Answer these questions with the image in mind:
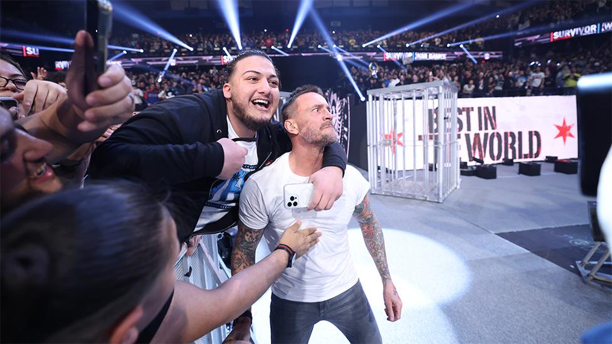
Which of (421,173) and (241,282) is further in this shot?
(421,173)

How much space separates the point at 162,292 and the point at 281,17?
82.5ft

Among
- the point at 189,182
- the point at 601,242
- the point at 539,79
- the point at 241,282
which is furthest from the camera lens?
the point at 539,79

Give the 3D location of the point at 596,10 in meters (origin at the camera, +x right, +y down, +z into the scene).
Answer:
(15.00, -8.37, 16.83)

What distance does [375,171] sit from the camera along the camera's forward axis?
7.82m

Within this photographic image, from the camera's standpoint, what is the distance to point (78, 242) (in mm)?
588

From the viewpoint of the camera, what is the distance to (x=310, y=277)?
1843 millimetres

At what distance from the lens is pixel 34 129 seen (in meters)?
1.01

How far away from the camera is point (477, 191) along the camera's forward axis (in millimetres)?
7543

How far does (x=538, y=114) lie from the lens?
34.5ft

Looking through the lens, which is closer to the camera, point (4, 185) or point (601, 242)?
point (4, 185)

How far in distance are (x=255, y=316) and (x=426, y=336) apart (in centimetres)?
159

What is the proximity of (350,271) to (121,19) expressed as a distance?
2477 centimetres

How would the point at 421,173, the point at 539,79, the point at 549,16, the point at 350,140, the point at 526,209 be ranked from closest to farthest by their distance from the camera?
the point at 526,209, the point at 421,173, the point at 350,140, the point at 539,79, the point at 549,16

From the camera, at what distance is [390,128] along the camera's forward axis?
7836 mm

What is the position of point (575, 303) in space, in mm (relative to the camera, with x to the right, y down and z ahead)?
(2619, 1278, 3156)

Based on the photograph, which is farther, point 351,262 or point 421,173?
point 421,173

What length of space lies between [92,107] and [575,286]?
4.51 meters

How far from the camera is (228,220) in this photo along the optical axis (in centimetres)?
198

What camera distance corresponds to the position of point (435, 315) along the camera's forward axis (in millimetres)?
3064

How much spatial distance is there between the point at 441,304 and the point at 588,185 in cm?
247

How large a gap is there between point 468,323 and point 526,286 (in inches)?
41.2

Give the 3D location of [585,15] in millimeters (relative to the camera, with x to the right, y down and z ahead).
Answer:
(15070, -8423, 17547)
